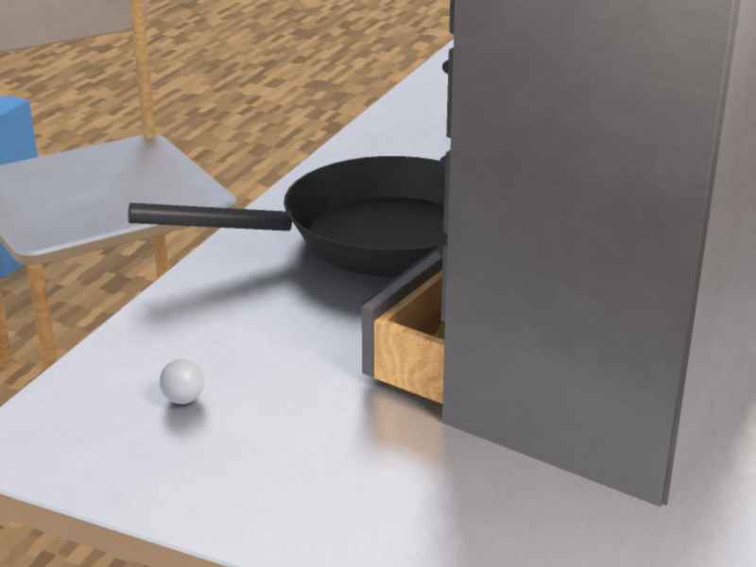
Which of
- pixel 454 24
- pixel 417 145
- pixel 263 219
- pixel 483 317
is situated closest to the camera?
pixel 454 24

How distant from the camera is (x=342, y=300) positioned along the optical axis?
125.6 centimetres

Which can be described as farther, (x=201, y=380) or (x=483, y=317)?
(x=201, y=380)

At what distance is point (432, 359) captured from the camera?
106.8 centimetres

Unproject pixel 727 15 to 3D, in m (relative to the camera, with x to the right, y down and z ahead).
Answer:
(0.221, -0.169, 0.781)

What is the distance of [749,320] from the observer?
1036 millimetres

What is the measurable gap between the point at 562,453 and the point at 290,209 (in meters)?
0.480

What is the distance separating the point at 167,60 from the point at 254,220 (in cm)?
331.1

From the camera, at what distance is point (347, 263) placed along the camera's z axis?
1.297 m

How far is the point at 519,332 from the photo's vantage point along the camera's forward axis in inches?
38.66

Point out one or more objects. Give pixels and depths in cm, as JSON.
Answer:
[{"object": "ball", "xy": [181, 381], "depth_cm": 107.3}]

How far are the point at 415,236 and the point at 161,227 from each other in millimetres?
1047

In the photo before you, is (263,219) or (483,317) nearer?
(483,317)

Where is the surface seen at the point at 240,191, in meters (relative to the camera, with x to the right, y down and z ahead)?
(-0.391, -0.262, 3.510)

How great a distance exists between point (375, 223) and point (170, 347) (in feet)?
1.056

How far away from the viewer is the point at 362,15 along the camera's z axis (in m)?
4.958

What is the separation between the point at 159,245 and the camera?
2.788 metres

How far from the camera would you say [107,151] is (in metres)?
2.598
